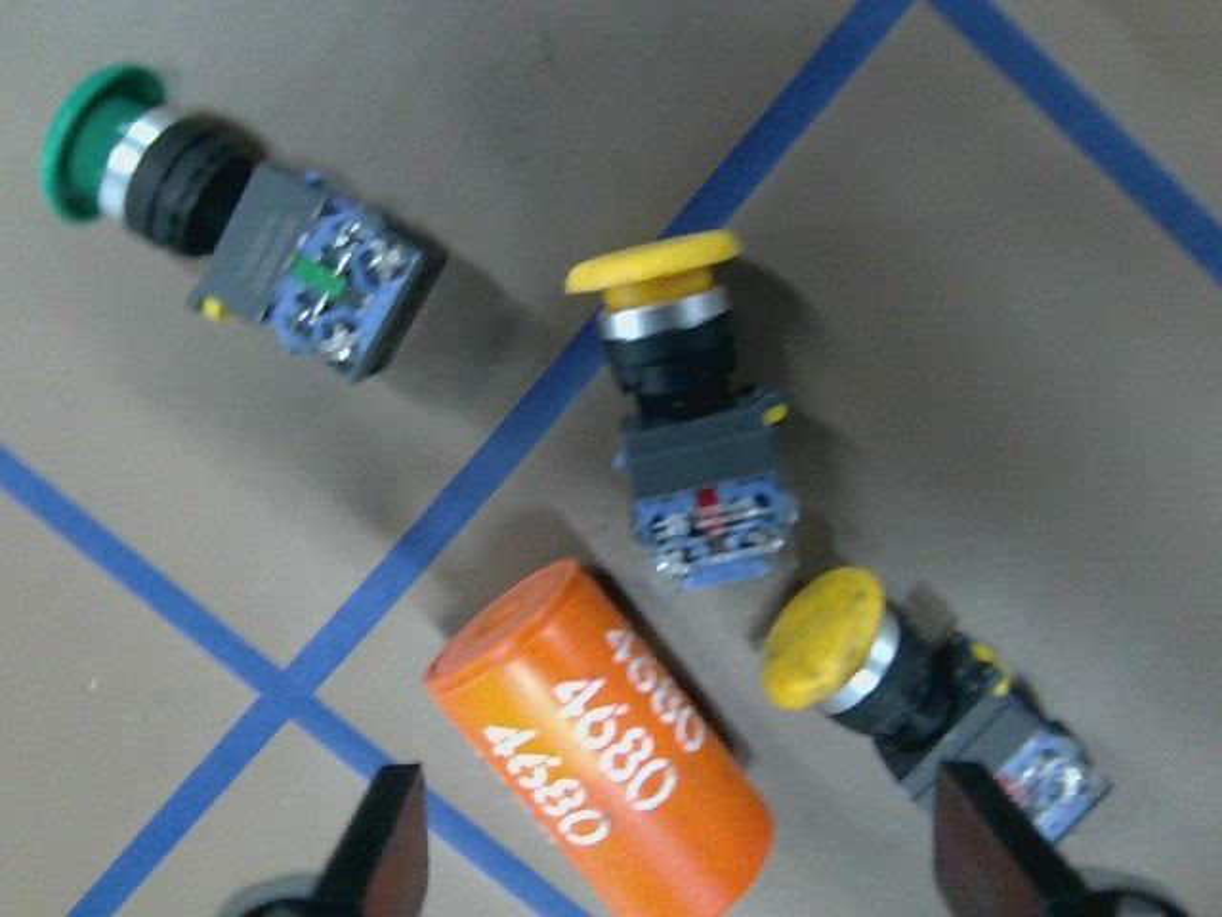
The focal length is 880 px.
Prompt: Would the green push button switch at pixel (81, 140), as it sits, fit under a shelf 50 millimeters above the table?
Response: Yes

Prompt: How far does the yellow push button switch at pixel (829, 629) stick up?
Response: 35 millimeters

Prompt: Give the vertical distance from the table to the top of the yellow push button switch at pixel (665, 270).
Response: 36 millimeters

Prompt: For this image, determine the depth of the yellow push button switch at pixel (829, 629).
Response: 199 millimeters

